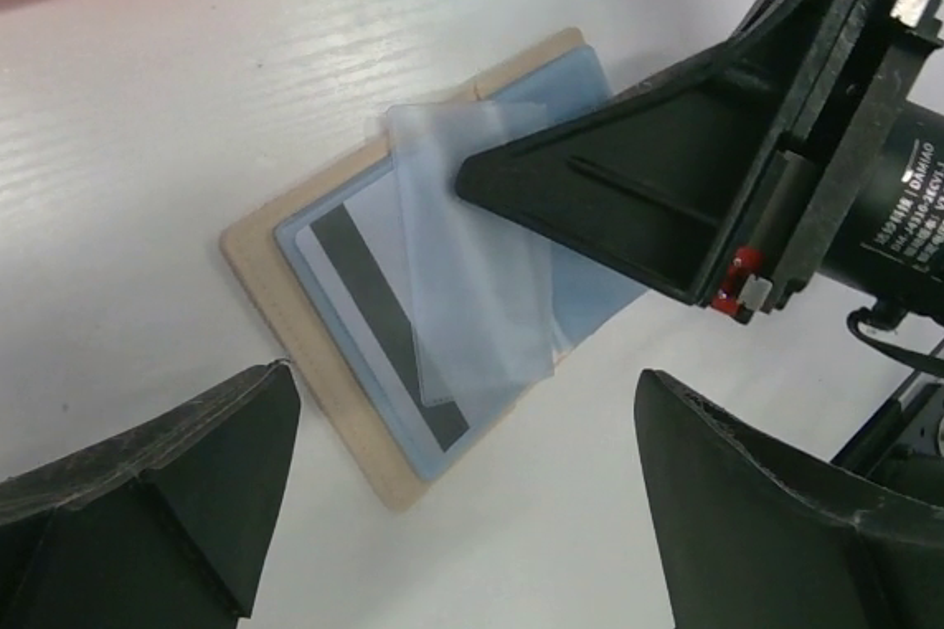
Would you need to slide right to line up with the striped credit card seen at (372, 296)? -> no
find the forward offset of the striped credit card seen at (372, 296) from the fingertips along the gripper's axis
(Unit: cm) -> 5.9
